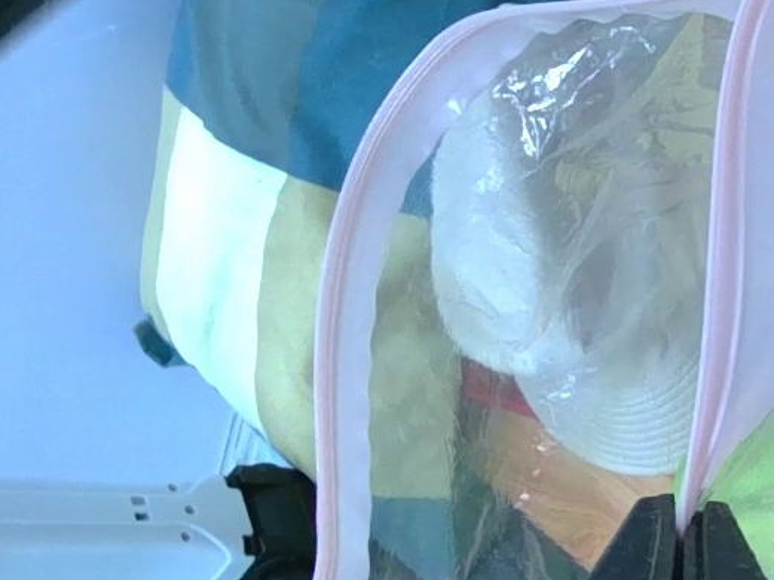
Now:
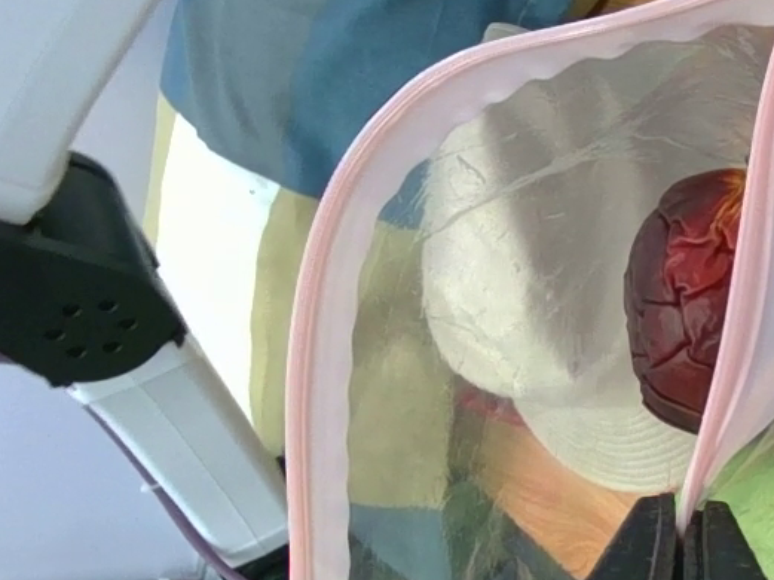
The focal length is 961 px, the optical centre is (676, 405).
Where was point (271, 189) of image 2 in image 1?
[278, 178]
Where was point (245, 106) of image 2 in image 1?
[252, 95]
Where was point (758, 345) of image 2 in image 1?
moved
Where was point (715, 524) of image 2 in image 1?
on the gripper
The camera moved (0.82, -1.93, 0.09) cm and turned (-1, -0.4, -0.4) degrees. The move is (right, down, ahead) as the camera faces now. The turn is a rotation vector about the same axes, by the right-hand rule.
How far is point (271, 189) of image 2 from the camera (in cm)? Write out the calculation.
Same point in image 1: (278, 178)
Lens distortion: small
Without the rotation = (278, 178) rotated by (1, 0.4, 0.4) degrees = (286, 158)
Shift in y = 158 - 189 = -31 px
Pixels from centre = 158 - 405 = -247 px
Depth = (focal length × move down - pixels from centre × move ahead) / shift = (961 × (-1.93) - (-247) × 0.09) / (-31) = (-1854.73 - (-22.23)) / (-31) = -1832.5 / (-31) = 59.1 cm
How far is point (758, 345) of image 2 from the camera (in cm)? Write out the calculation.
Same point in image 1: it moved, so can't triangulate
Depth ≈ 13.0 cm
